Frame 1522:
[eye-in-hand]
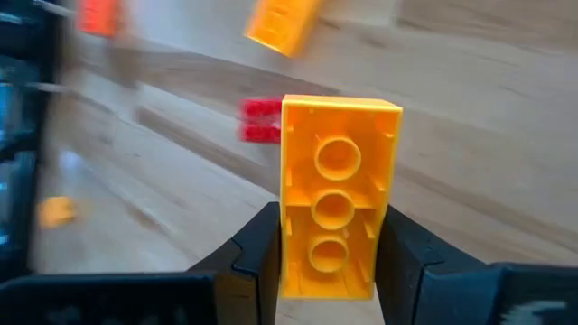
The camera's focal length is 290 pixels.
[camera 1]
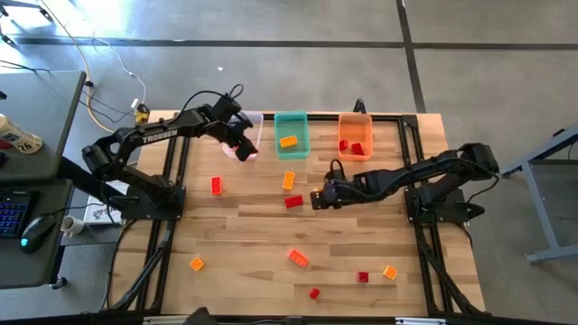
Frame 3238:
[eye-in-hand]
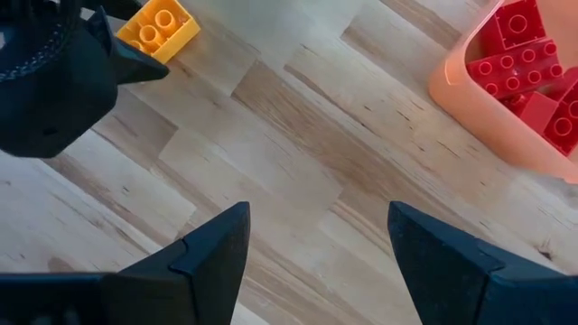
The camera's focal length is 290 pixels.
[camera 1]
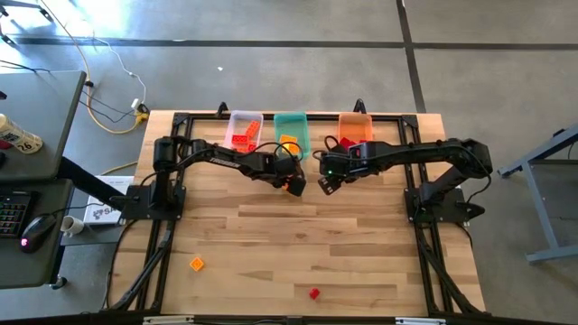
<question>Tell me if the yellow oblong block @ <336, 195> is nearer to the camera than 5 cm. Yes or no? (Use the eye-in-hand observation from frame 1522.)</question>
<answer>No</answer>
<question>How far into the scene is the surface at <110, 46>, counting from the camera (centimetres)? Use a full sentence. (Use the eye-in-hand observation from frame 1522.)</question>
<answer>The estimated depth of the surface at <110, 46> from the camera is 34.6 cm.</answer>
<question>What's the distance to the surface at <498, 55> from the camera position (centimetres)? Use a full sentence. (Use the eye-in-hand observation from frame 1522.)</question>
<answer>The surface at <498, 55> lies at roughly 15.1 cm from the camera.</answer>
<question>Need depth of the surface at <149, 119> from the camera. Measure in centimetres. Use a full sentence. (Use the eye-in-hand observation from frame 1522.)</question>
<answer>Measured from the camera, the surface at <149, 119> is 30.8 cm away.</answer>
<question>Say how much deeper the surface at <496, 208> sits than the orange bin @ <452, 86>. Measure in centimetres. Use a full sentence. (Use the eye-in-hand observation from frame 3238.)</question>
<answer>From the viewpoint, the surface at <496, 208> is farther than the orange bin @ <452, 86> by approximately 5.0 cm.</answer>
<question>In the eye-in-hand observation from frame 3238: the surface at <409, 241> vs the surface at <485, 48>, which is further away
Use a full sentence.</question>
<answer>Out of the surface at <409, 241> and the surface at <485, 48>, the one further from the camera is the surface at <485, 48>.</answer>
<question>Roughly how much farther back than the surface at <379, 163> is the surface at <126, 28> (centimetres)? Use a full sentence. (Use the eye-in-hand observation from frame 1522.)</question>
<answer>The depth gap between the surface at <379, 163> and the farther surface at <126, 28> is 24.4 cm.</answer>
